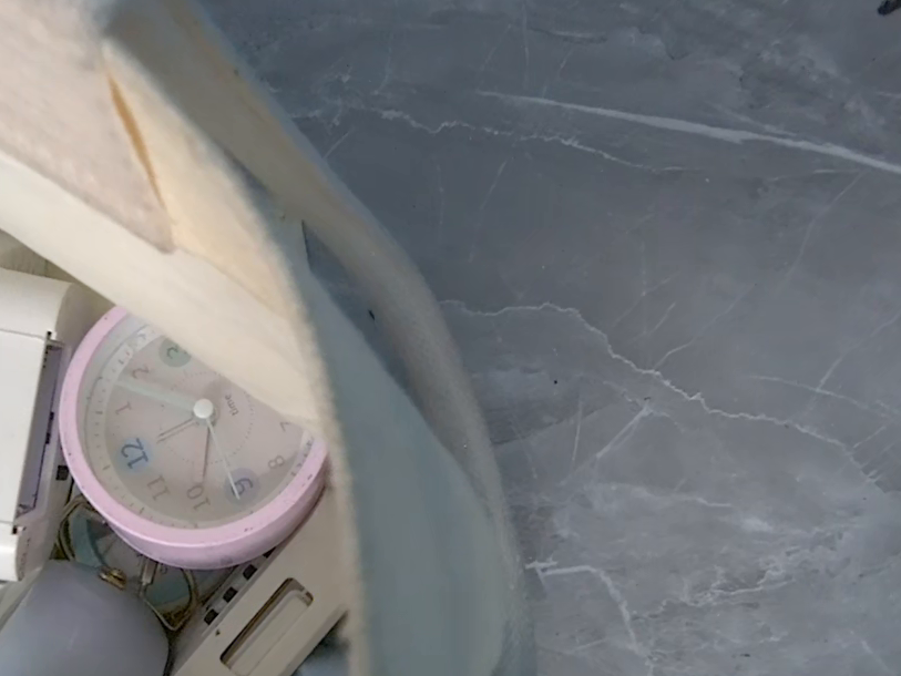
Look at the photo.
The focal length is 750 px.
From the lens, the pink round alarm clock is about 240 millimeters away.
